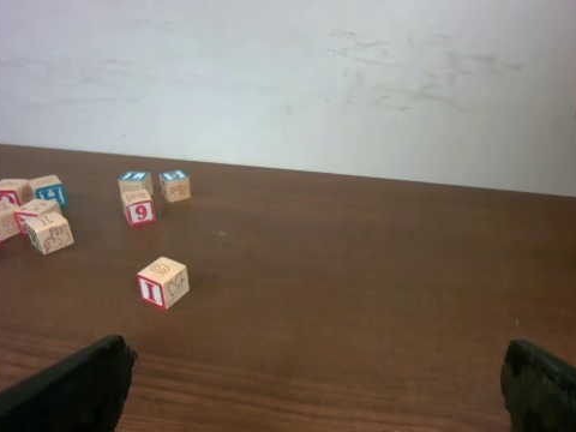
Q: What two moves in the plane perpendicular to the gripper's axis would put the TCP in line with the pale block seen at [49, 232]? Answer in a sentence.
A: Go 0.27 meters left and 0.11 meters down.
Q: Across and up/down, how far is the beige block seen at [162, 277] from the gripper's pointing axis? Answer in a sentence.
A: It's 0.13 meters left and 0.12 meters down.
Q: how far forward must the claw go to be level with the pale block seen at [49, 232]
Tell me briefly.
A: Around 0.28 meters forward.
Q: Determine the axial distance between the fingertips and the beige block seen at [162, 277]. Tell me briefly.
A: 0.21 meters from the fingertips.
